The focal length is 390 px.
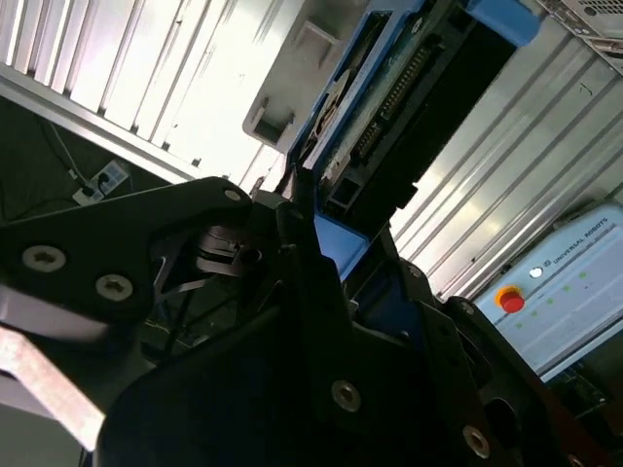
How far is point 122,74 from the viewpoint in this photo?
0.427 meters

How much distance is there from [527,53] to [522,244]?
0.836 feet

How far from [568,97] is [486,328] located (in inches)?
17.74

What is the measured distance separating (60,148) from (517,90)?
4.612 ft

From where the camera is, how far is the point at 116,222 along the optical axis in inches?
3.19

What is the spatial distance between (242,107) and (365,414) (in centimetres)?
43.0

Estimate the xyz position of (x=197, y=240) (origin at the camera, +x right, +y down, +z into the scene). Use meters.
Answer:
(-0.030, 0.002, 0.103)

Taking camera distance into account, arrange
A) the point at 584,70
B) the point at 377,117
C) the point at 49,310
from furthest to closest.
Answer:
the point at 584,70 > the point at 377,117 > the point at 49,310

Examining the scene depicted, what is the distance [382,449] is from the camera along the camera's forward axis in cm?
6.4

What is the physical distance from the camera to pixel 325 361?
0.068 metres

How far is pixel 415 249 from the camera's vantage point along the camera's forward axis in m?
0.546

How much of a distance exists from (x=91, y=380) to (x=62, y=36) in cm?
47.6

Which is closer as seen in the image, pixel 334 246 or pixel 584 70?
pixel 334 246

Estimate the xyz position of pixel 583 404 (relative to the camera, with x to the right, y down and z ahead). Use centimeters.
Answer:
(132.0, 83.3, 184.0)

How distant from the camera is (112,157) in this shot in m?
1.331

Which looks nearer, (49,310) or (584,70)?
(49,310)

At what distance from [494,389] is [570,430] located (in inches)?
0.67

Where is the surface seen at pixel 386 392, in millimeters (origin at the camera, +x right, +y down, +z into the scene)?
(15, 32, 76)

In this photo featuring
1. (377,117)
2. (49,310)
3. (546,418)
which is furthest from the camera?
(377,117)

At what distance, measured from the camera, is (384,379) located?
79 mm

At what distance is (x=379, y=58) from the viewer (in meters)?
0.136

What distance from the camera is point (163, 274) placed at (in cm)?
9.4
